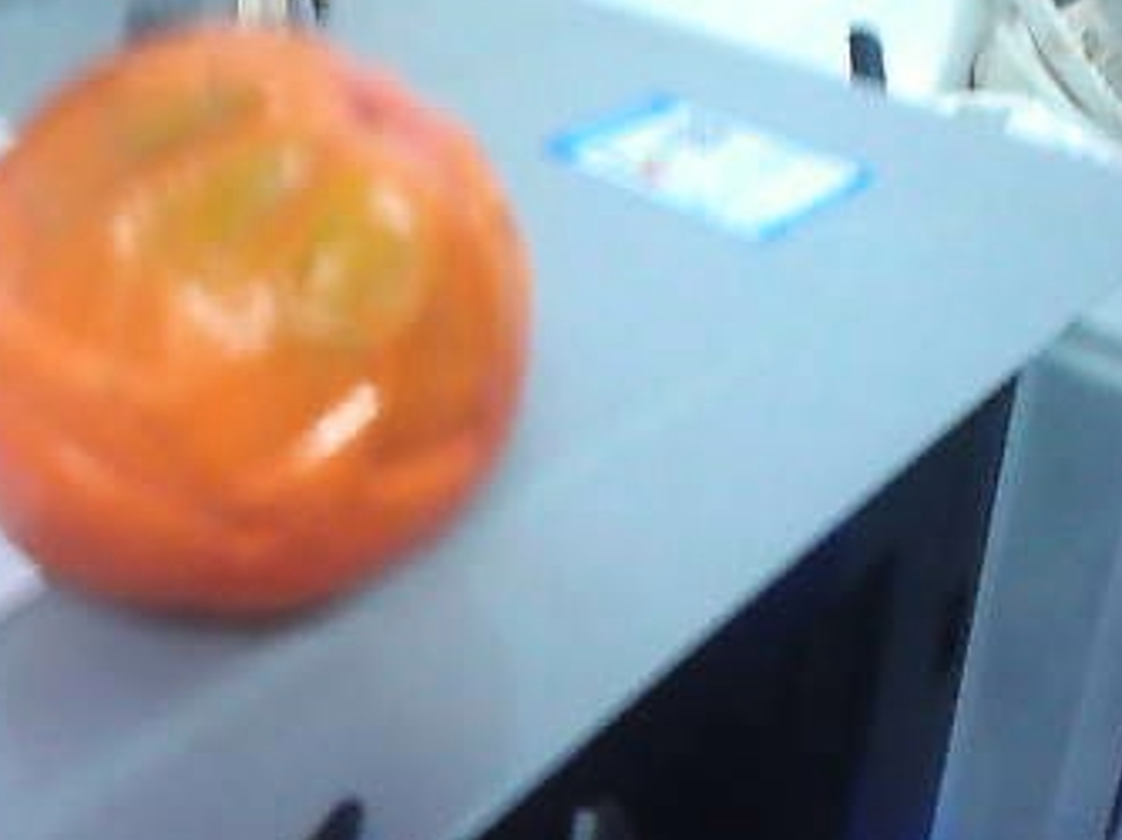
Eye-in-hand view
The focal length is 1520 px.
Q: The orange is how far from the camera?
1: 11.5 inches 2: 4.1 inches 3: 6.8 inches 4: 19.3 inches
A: 3: 6.8 inches
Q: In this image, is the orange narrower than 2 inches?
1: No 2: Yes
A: 1: No
